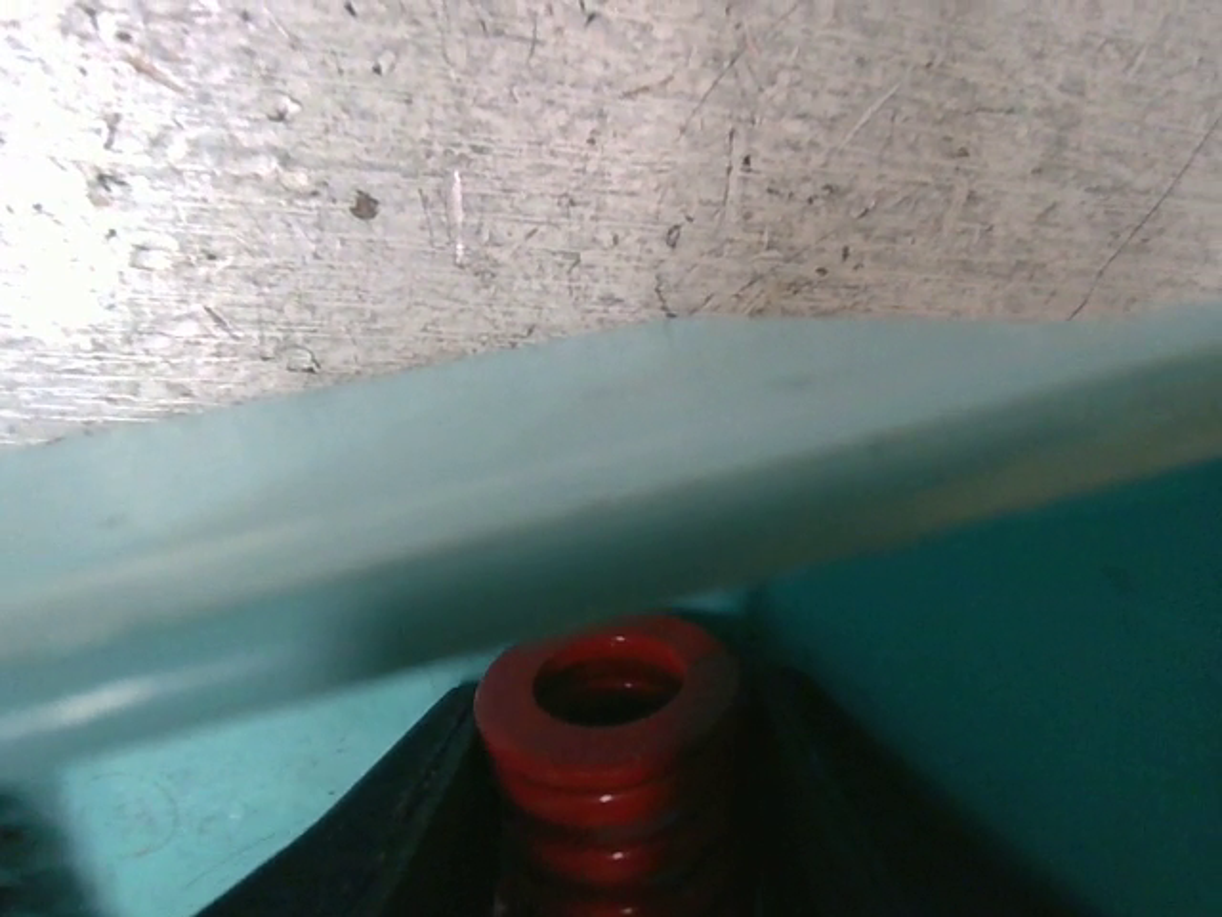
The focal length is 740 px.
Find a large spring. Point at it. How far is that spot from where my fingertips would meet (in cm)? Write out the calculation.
Where the fingertips would meet: at (612, 711), depth: about 9.6 cm
Large spring: at (604, 822), depth: about 7.3 cm
Ahead = object depth - fingertip depth = 7.3 - 9.6 = -2.3 cm
Right of the fingertips: about -0.1 cm
Down from the fingertips: about 0.3 cm
Total distance = sqrt(ahead^2 + right^2 + down^2) = sqrt((-2.3)^2 + (-0.1)^2 + 0.3^2) = 2.3 cm
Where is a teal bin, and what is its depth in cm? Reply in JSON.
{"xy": [684, 457], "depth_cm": 9.1}
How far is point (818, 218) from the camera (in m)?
0.086
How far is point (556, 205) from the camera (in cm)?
8.0
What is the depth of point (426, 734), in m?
0.074
